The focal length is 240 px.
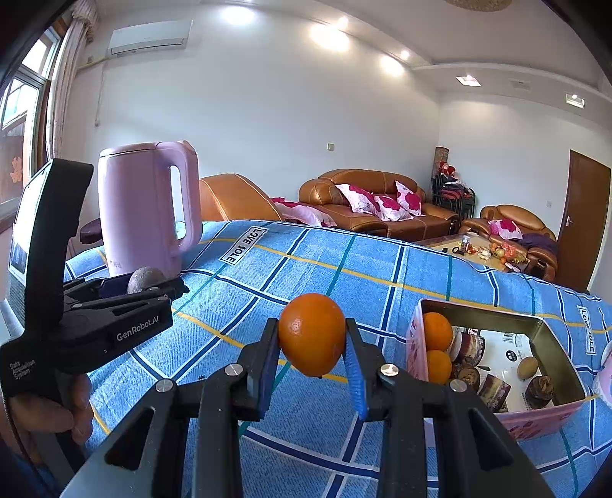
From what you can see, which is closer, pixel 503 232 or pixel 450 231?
pixel 503 232

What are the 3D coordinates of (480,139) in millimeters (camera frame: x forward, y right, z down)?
(2832, 2979, -2159)

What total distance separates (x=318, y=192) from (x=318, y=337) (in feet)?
7.709

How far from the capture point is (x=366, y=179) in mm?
2608

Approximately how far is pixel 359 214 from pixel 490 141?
10.419 feet

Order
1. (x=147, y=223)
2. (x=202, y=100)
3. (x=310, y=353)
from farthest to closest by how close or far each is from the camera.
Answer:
(x=202, y=100), (x=147, y=223), (x=310, y=353)

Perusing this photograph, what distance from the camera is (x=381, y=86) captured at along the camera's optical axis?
98.25 inches

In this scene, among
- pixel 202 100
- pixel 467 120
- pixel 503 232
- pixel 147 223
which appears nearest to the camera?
pixel 147 223

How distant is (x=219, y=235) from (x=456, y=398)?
16.28 inches

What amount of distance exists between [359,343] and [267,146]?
242.8cm

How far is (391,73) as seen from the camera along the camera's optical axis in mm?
2478

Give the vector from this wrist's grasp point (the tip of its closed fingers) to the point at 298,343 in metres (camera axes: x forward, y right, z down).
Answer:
(-0.030, -0.005, -0.001)

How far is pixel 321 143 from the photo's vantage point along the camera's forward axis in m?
2.436

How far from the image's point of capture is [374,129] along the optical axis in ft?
8.925

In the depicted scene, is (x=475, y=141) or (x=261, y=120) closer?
(x=261, y=120)

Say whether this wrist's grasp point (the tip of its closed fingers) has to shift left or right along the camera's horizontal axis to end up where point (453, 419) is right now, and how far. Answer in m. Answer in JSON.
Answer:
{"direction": "right", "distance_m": 0.043}

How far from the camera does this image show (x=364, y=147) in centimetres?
274.6

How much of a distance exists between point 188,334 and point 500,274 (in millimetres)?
433

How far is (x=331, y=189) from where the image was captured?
231.2 cm

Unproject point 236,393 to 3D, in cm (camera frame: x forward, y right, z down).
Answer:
(6.8, -2.4, 4.4)

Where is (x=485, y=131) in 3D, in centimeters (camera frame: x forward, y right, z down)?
(270.8, 305.3, -228.3)

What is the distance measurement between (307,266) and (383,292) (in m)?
0.110

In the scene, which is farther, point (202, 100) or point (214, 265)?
point (202, 100)

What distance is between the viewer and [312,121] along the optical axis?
2.271 metres

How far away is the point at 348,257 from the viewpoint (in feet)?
1.093

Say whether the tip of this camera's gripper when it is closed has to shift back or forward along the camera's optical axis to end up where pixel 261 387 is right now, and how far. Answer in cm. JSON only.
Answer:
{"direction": "back", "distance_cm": 5.7}

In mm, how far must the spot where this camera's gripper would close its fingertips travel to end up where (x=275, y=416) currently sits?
87
